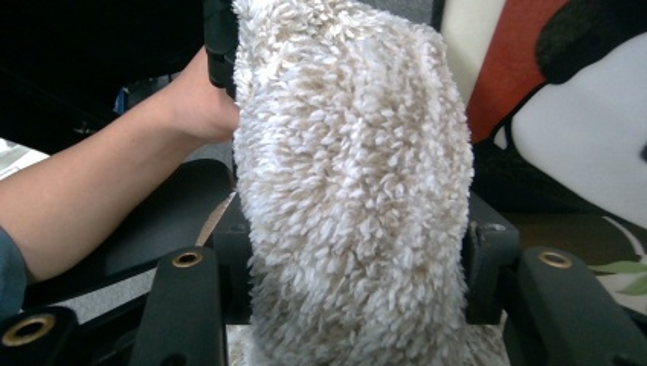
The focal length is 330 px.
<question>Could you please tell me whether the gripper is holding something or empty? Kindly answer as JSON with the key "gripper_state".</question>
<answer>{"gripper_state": "holding something"}</answer>
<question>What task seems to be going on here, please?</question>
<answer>The gripper seems to be picking up or moving a piece of soft, fluffy fabric.</answer>
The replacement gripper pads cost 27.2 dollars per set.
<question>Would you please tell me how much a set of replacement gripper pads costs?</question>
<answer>A set of replacement gripper pads costs 27.2 dollars.</answer>
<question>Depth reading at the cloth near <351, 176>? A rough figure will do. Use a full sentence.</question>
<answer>Relative to the camera, the cloth near <351, 176> sits at a depth of 0.07 m.</answer>
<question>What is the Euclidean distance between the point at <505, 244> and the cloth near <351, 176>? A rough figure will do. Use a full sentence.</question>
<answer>The 3D distance between the point at <505, 244> and the cloth near <351, 176> comes to 0.04 m.</answer>
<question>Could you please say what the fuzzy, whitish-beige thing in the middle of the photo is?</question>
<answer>A fluffy cloth or towel</answer>
